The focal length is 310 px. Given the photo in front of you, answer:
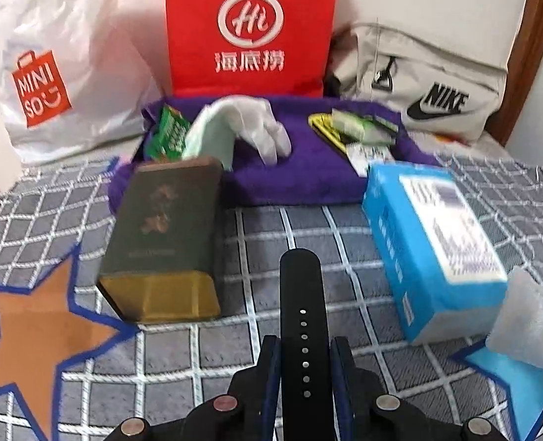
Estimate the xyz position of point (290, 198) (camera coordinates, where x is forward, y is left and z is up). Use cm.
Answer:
(29.0, -1.8, 2.1)

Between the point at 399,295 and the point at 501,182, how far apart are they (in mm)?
339

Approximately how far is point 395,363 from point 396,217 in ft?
0.362

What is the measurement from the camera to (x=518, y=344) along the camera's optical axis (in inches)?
3.86

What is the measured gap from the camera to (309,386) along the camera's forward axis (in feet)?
0.346

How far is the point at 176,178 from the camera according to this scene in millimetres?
230

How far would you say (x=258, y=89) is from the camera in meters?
0.424

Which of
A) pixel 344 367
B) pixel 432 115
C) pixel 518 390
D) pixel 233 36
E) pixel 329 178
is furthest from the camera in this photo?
pixel 432 115

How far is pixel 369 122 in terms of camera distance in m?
0.331

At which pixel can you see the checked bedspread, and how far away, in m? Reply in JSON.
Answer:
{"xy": [259, 231], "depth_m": 0.275}

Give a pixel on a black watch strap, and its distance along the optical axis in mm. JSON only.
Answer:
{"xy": [301, 320], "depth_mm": 127}

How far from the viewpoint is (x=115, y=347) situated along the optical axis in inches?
7.45

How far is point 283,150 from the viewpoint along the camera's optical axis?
0.343 meters

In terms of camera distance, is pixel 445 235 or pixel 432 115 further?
pixel 432 115

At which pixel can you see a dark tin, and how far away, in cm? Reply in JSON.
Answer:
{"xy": [165, 236], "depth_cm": 18.5}

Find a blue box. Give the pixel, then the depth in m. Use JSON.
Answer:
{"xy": [432, 241], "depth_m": 0.197}

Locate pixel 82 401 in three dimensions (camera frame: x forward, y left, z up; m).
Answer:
(0.154, 0.138, -0.117)

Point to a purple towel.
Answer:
[309,167]

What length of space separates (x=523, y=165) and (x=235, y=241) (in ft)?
1.831

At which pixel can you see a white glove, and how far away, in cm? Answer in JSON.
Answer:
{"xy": [254, 122], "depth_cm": 30.2}

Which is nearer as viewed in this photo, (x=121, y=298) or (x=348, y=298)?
(x=121, y=298)

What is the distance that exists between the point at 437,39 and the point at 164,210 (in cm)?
49.8

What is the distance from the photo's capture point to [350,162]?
35.4cm
